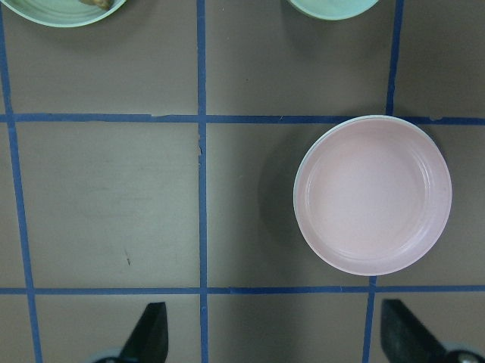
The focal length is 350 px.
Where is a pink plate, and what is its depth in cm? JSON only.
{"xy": [373, 190], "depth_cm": 47.0}
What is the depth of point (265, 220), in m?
0.483
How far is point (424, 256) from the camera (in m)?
0.500
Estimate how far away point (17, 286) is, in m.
0.491
